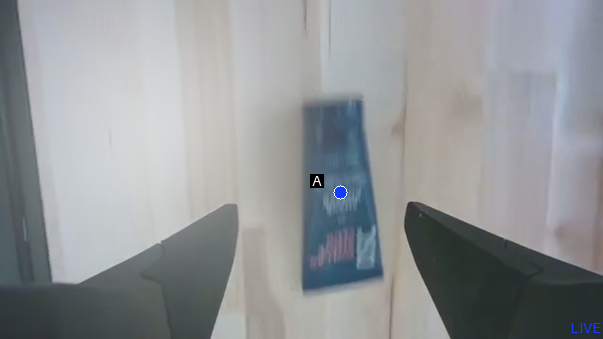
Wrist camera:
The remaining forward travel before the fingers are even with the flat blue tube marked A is 33 mm.
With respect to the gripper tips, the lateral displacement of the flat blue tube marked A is 8 mm to the right.
